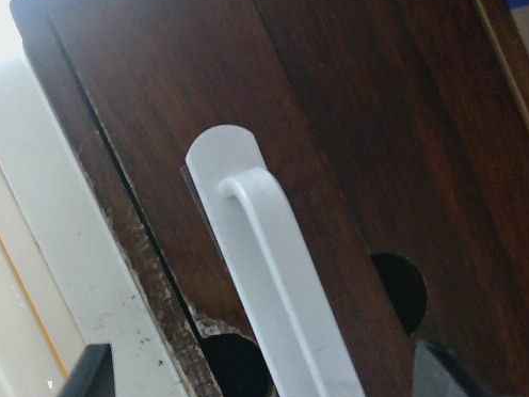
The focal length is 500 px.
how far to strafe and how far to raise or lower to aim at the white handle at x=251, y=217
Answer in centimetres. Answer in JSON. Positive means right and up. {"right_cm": -0.4, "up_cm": 3.6}
